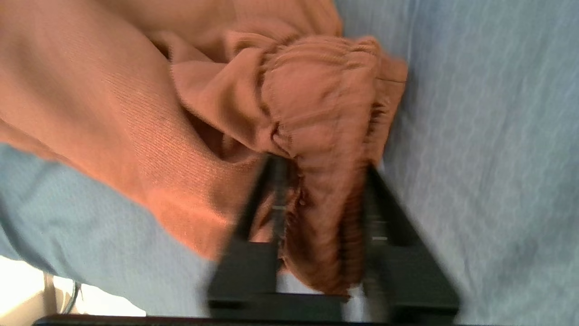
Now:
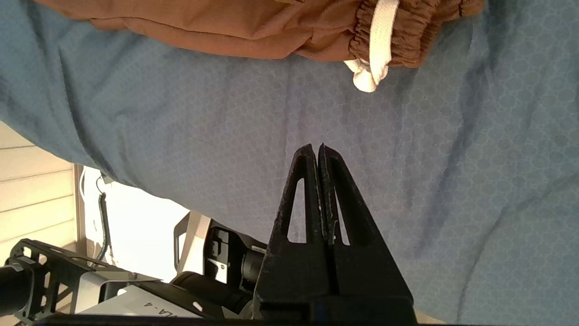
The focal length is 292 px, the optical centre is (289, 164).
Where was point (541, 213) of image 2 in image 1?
out of view
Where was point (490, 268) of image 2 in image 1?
out of view
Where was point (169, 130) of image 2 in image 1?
[103, 244]
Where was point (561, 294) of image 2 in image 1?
out of view
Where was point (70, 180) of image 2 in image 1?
hidden
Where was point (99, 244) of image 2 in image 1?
[68, 293]
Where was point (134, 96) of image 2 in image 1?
[64, 209]
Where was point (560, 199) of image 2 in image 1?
out of view
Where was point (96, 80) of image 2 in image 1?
[22, 190]
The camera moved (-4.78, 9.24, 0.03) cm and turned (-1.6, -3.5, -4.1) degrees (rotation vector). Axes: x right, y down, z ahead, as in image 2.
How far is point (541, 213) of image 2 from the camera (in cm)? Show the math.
Same point in image 1: out of view, so can't triangulate
Depth ≈ 16.7 cm
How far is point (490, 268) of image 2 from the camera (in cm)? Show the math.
Same point in image 1: out of view, so can't triangulate
Depth ≈ 18.9 cm
